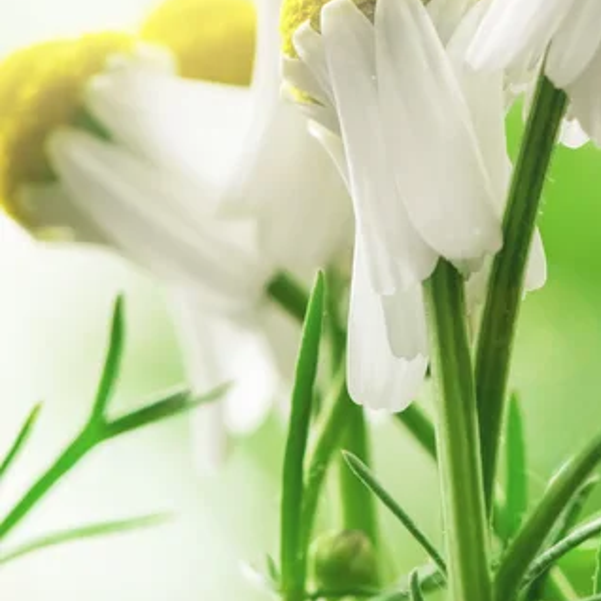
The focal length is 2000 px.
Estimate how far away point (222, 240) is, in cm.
8.4
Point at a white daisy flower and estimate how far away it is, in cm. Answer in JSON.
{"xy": [403, 114], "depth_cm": 6.4}
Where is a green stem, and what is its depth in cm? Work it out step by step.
Location: (511, 273)
Endpoints: (488, 503), (545, 76)
Span in pixels = sqrt((545 - 488)^2 + (503 - 76)^2) = 431 px
Real span: about 1.3 cm
Distance from the camera = focal length * real span / span in pixels = 2000 * 1.3 / 431 = 6.0 cm
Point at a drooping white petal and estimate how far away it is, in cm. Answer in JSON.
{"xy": [371, 155], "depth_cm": 6.4}
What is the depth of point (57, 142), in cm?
8.5
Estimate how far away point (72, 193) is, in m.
0.08
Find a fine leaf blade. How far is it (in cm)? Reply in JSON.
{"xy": [394, 507], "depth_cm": 6.3}
